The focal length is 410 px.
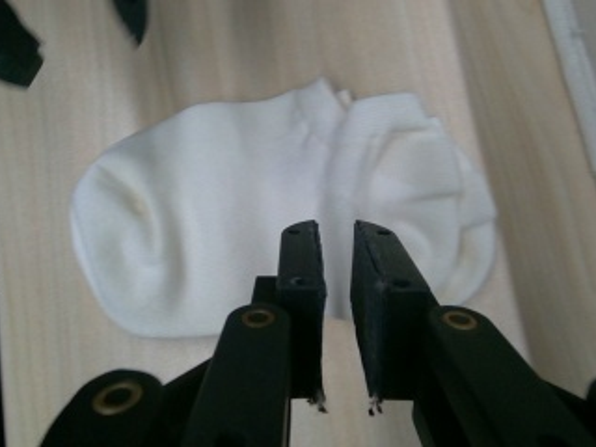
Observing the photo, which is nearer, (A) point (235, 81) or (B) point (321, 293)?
(B) point (321, 293)

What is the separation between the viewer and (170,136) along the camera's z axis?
16.8cm

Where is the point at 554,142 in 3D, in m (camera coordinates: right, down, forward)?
(0.099, -0.031, 0.157)

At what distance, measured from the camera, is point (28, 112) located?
0.572ft

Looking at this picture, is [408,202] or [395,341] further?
[408,202]

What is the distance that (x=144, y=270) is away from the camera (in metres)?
0.160

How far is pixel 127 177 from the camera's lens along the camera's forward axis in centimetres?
16.6

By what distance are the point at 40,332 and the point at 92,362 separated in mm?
25

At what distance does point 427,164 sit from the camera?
0.147 metres

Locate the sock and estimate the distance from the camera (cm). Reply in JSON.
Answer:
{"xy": [207, 231], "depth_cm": 16.1}

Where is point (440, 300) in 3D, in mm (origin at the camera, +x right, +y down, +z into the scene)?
(53, 29, 151)

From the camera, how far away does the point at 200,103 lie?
0.169 meters

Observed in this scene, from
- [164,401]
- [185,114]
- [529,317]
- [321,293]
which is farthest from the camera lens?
[185,114]

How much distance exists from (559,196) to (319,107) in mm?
98

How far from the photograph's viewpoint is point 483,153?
0.518ft

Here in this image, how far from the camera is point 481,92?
161 mm

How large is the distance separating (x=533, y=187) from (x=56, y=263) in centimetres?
19.1
